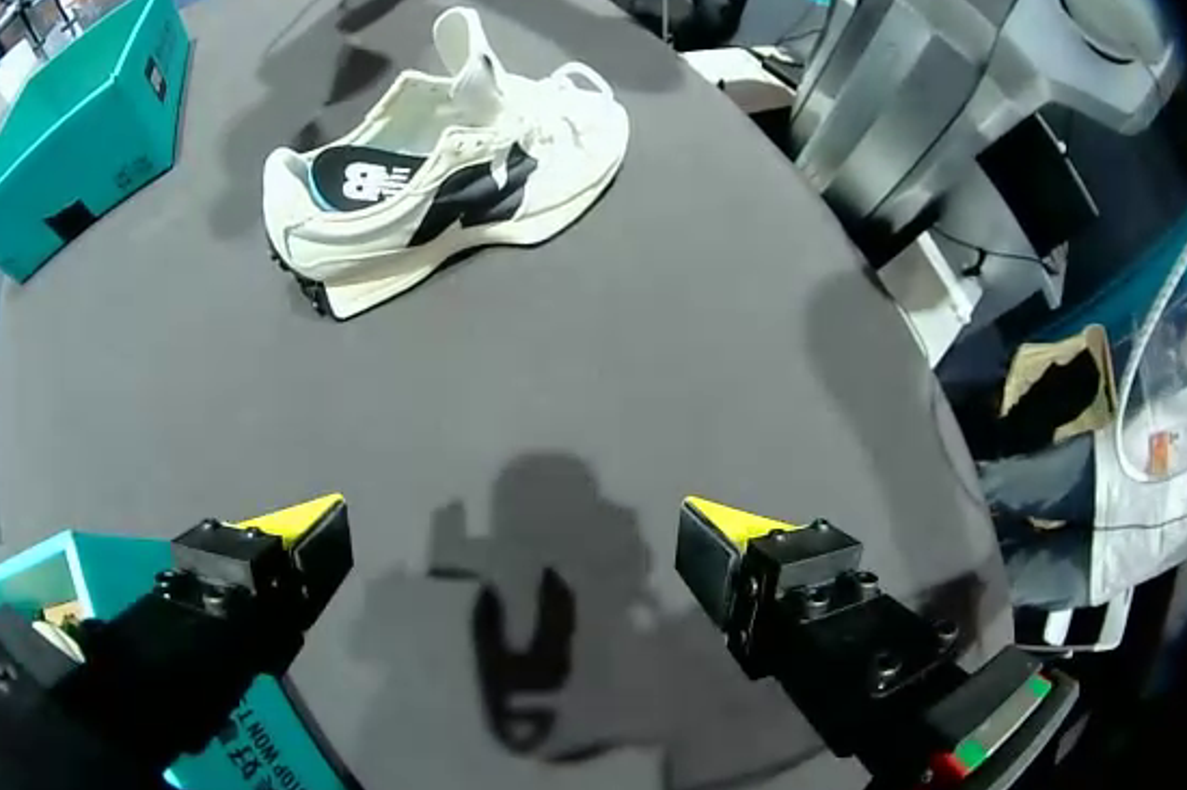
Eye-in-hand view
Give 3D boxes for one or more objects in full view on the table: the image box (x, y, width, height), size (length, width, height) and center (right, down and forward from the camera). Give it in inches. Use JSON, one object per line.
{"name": "white sneaker", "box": [263, 9, 365, 310], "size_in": [10.5, 3.9, 6.0], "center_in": [-3.2, -6.2, 10.1]}

